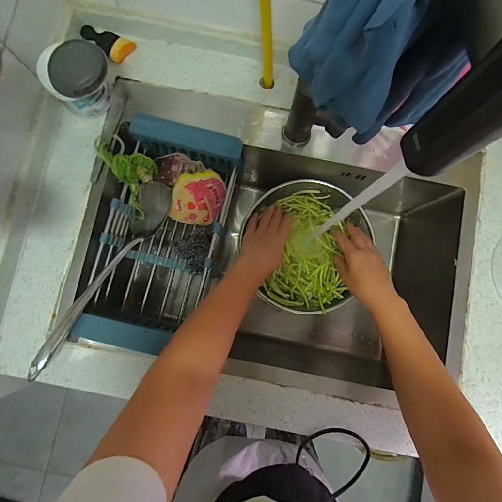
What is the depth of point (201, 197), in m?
0.497
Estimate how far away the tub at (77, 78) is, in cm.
42.6
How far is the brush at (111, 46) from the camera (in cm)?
47.4
